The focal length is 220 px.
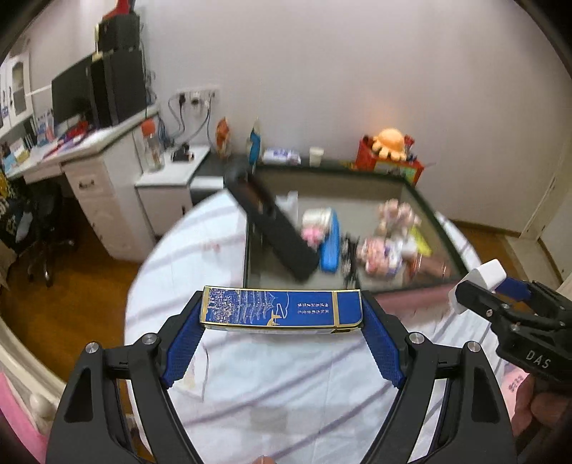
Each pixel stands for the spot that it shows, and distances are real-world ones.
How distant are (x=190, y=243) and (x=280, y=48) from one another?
41.00 inches

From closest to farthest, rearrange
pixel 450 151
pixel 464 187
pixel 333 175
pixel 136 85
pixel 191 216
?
pixel 191 216
pixel 333 175
pixel 136 85
pixel 450 151
pixel 464 187

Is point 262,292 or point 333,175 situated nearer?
point 262,292

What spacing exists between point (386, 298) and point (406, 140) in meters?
1.199

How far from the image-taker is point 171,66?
80.1 cm

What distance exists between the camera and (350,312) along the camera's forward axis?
0.317 ft

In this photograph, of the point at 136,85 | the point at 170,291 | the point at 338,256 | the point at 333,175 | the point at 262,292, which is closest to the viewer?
the point at 262,292

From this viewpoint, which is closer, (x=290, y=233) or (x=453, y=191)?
(x=290, y=233)

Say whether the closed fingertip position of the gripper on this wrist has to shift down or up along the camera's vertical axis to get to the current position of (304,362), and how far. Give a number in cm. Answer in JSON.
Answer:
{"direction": "down", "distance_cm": 9.1}

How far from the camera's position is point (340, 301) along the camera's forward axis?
0.100 metres

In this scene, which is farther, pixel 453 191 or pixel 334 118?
pixel 453 191

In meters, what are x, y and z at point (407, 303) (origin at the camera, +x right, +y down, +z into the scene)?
(0.144, 0.077, 0.211)

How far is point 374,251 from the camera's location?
0.862 feet

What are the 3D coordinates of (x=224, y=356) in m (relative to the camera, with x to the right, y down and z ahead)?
(-0.055, 0.119, 0.188)

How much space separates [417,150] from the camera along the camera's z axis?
110.7 cm

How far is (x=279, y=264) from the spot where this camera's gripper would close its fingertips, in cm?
14.0

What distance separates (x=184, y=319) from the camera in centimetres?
8.1

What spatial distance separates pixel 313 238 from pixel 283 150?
3.295 feet

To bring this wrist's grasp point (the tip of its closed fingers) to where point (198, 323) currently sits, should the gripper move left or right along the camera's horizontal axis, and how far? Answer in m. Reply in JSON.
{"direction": "left", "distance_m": 0.038}

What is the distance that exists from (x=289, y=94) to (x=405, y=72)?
661 millimetres

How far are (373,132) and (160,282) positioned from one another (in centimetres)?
124.1

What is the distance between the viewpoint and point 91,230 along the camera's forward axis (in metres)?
1.206

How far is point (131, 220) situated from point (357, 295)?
3.635ft

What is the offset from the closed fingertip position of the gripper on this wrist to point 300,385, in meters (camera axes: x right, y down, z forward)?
(0.019, 0.108, 0.042)

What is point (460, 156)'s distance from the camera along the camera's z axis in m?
1.080

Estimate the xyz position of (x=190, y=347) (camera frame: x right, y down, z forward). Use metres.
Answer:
(-0.038, 0.048, 0.080)

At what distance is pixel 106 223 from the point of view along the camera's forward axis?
857mm
